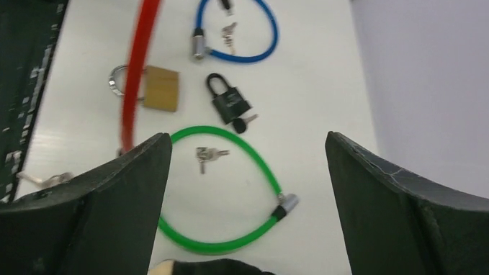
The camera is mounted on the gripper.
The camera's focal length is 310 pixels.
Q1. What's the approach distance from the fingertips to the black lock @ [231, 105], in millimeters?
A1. 243 millimeters.

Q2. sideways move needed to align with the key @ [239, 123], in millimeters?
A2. Left: 20 millimeters.

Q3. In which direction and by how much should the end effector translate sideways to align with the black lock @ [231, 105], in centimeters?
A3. Left: 3.3 centimeters.

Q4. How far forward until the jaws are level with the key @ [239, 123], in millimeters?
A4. 229 millimeters.

